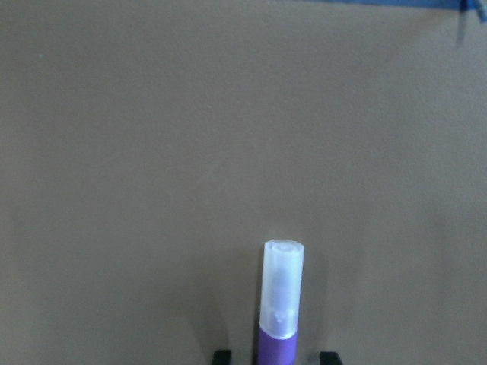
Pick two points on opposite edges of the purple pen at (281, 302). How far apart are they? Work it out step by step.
Real size: about 1.5 cm
Opposite edges: (261, 301), (298, 304)
Size in the image = sqrt((298 - 261)^2 + (304 - 301)^2) = 37 px
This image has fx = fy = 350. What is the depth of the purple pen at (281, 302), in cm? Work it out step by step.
Distance from the camera = focal length * real size / size in the image = 350 * 1.5 / 37 = 14.2 cm
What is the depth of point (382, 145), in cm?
14.0
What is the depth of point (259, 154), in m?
0.138
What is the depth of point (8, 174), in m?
0.135
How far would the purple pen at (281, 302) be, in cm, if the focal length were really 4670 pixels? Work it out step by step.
Distance from the camera = focal length * real size / size in the image = 4670 * 1.5 / 37 = 189.3 cm
